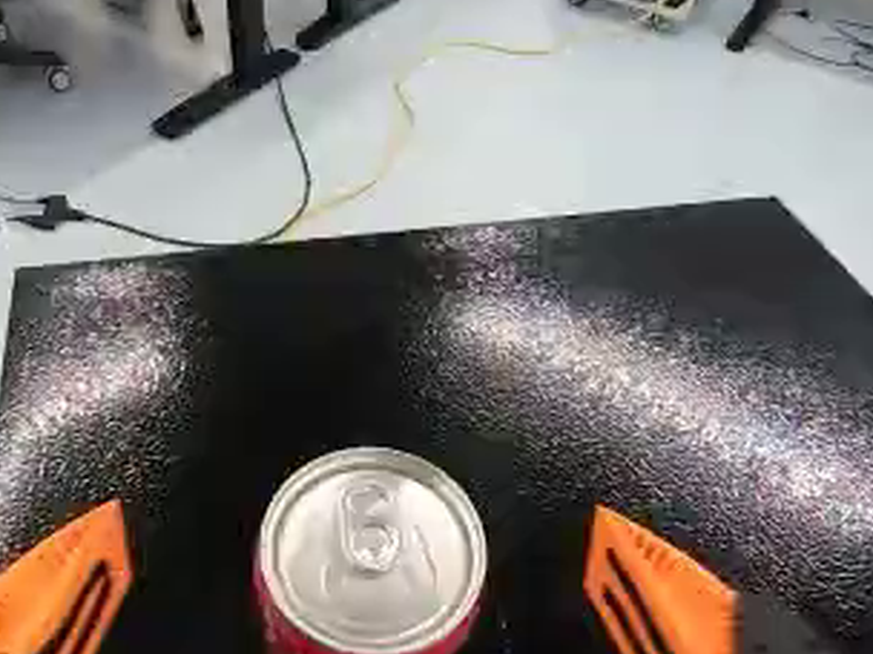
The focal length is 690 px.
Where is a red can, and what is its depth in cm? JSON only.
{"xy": [371, 552], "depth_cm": 16.4}
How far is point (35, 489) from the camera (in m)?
0.289
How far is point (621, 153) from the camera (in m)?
1.979
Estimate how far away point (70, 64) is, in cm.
209.6
